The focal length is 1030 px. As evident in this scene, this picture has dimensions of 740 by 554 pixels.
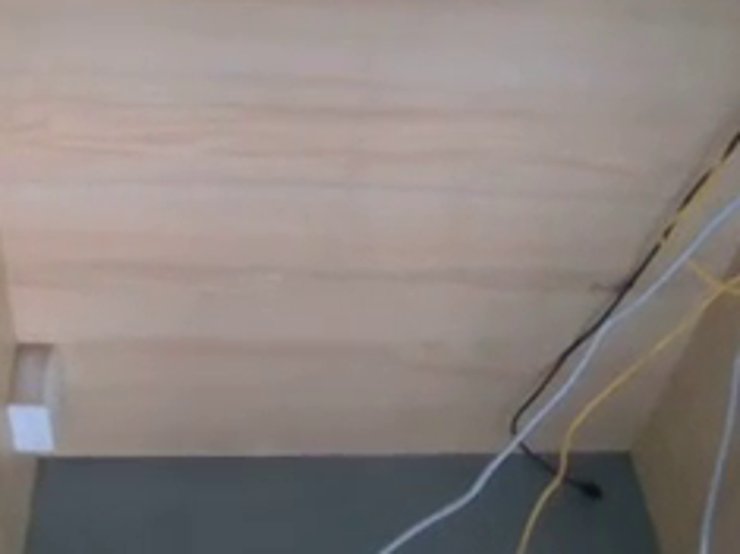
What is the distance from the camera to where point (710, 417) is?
111.8cm

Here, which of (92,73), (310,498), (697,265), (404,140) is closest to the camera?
(92,73)

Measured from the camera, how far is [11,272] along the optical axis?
95.8cm

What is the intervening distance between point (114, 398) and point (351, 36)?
1.613 feet

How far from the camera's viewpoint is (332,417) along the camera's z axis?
46.36 inches

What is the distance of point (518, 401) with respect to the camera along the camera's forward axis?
3.924ft

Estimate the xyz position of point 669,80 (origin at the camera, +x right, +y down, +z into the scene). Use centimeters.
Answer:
(24.9, -16.3, 90.4)

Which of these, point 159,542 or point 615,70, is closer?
point 615,70

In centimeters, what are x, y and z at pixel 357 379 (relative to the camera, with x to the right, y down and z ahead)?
(-1.4, 11.2, 113.6)

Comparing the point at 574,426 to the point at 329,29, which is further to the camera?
the point at 574,426

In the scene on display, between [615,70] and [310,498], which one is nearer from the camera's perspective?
[615,70]

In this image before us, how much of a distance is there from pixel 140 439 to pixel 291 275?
29.8 centimetres

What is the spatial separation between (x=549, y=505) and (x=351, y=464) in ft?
0.755

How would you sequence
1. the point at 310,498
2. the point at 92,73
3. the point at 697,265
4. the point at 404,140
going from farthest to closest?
1. the point at 310,498
2. the point at 697,265
3. the point at 404,140
4. the point at 92,73

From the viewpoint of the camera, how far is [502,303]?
42.44 inches

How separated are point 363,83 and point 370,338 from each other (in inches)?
12.42

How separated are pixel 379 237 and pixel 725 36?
1.114 ft

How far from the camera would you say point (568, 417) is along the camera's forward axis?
4.003ft

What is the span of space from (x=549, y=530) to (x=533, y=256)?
1.153 feet

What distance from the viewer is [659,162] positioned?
3.170ft

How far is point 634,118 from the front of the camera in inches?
36.52

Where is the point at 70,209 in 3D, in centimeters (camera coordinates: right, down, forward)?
(-26.3, -5.8, 91.6)

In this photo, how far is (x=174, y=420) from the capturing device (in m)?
1.147
